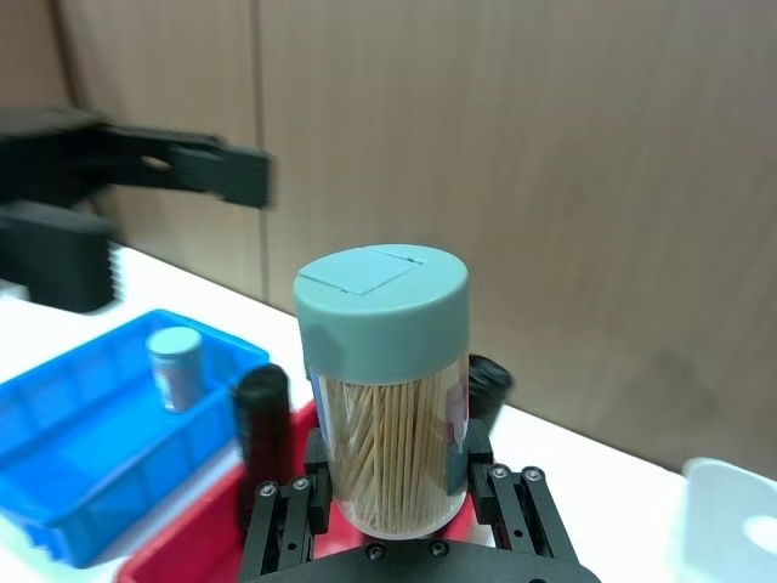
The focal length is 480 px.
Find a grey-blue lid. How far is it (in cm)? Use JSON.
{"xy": [381, 309], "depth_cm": 10.4}
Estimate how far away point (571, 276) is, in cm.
48.7
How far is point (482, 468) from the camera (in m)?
0.140
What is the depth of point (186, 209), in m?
0.749
